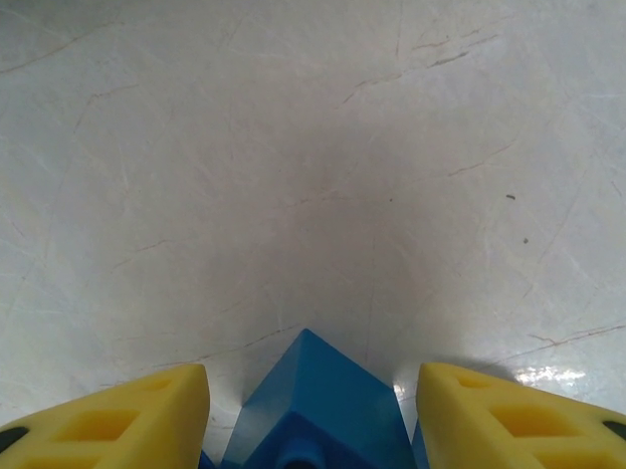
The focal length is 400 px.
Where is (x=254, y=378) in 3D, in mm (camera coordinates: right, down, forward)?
(-17, 41, 112)

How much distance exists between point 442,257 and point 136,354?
90mm

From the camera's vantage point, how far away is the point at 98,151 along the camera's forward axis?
0.341 ft

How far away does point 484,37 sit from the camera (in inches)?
3.76

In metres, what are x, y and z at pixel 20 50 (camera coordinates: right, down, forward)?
(-0.076, -0.048, 0.101)

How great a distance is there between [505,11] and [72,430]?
0.126 m

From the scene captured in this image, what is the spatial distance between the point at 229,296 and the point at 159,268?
0.021m

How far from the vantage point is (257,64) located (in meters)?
0.099

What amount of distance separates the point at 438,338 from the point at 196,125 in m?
0.086

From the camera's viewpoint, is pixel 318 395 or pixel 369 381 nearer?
pixel 318 395

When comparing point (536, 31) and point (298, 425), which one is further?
point (536, 31)

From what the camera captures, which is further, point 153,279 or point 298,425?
point 153,279

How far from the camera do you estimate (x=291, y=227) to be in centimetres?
10.5

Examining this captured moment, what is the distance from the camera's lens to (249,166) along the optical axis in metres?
0.103

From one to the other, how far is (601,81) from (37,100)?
14.3 cm

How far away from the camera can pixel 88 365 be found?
0.373 feet

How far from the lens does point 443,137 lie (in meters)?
0.100

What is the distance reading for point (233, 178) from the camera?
0.103m

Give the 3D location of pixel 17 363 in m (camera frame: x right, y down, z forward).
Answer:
(-0.088, 0.038, 0.115)

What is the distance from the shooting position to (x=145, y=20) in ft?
0.322

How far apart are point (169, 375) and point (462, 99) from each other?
9.4 centimetres
